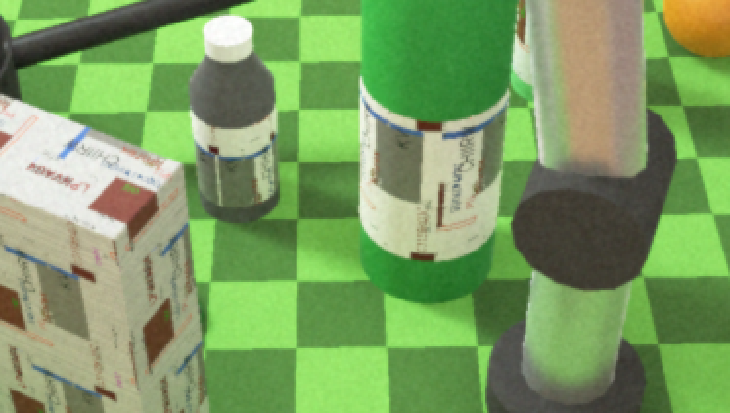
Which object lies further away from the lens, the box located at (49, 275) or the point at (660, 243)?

I think the point at (660, 243).

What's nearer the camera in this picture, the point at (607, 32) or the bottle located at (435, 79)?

The point at (607, 32), I think.

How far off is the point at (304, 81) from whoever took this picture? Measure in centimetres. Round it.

Roughly 109 centimetres.

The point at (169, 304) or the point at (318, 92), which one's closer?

Going with the point at (169, 304).

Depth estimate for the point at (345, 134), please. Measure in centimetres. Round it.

Roughly 104 centimetres.

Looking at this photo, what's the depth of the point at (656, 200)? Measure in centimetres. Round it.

Roughly 72 centimetres.

